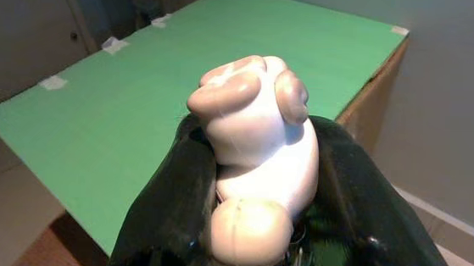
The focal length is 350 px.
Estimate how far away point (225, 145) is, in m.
0.071
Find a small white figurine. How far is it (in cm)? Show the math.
Pixel: (249, 102)
Edges: (241, 58), (275, 262)
Size in the image = sqrt((275 - 241)^2 + (262 - 58)^2) = 207 px
True size: about 4.3 cm
Distance from the camera = focal length * true size / size in the image = 350 * 4.3 / 207 = 7.3 cm
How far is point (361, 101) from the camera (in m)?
0.518
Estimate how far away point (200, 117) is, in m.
0.073
